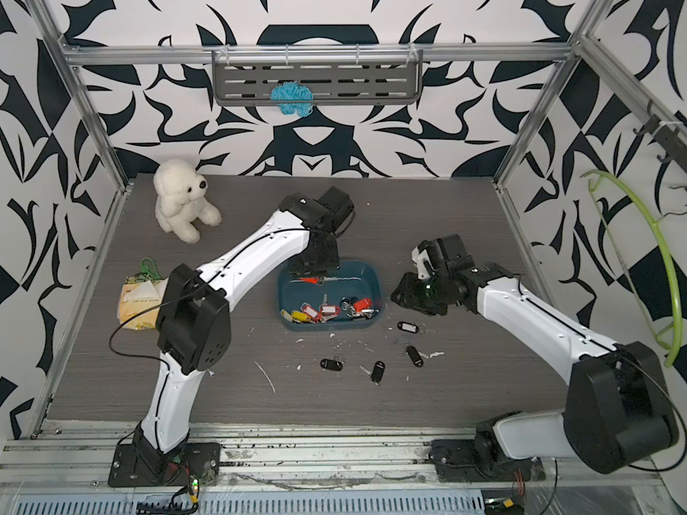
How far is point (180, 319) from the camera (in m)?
0.542
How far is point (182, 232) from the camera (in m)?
1.056
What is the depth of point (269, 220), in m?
0.615
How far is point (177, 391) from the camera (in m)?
0.571
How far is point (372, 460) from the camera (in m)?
0.766
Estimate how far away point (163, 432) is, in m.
0.613
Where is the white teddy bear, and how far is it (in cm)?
(181, 203), 97.9 cm
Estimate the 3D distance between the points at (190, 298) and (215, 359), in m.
0.093
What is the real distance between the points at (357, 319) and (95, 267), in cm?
71.1
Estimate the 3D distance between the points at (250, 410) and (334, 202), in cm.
46.0
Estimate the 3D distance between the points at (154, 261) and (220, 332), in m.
0.580
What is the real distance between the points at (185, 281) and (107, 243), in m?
0.726
